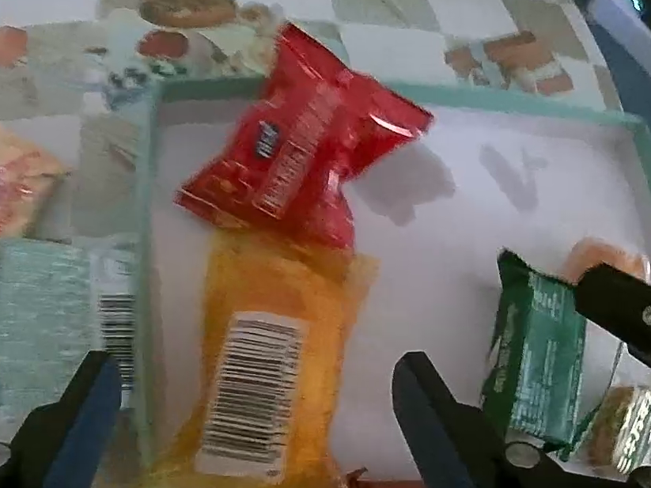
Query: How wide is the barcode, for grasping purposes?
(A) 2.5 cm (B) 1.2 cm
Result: A
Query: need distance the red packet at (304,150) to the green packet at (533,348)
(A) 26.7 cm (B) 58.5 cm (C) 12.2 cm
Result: C
